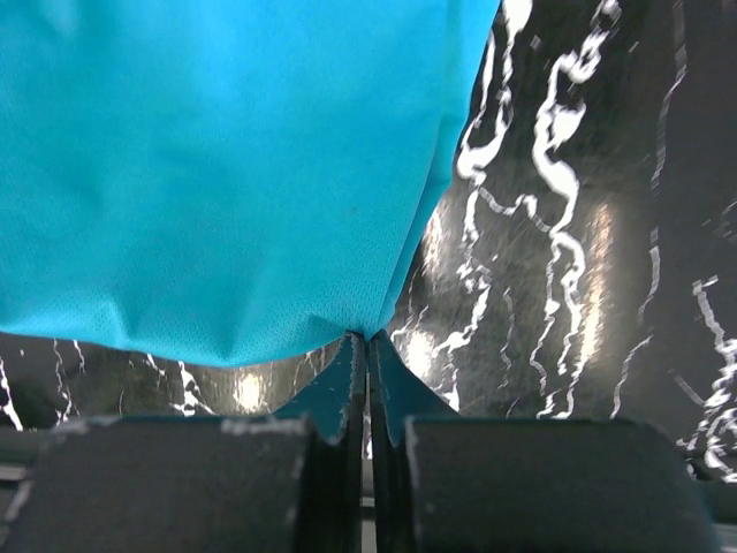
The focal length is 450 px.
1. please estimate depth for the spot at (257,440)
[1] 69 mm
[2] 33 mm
2
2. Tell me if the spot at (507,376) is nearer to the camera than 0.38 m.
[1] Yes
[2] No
1
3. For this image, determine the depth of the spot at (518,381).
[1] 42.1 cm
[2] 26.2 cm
2
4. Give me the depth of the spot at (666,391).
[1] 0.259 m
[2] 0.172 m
1
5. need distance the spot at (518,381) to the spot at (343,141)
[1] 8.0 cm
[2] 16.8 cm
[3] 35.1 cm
2
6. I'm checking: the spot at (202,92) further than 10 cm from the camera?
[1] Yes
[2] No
1
